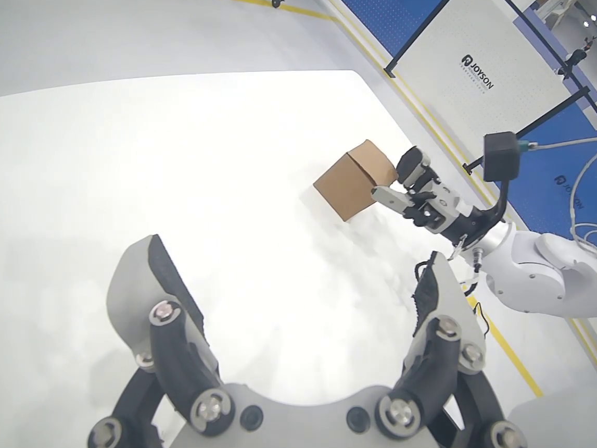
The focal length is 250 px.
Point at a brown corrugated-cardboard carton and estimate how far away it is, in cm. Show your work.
Pixel: (347, 186)
Opposite edges: (329, 204), (385, 156)
Span in the image = sqrt((385 - 329)^2 + (204 - 156)^2) = 74 px
Real span: about 11.4 cm
Depth = focal length * real span / span in the image = 250 * 11.4 / 74 = 38.5 cm
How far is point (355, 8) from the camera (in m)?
2.669
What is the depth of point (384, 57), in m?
2.765
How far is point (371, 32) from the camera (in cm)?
271.2
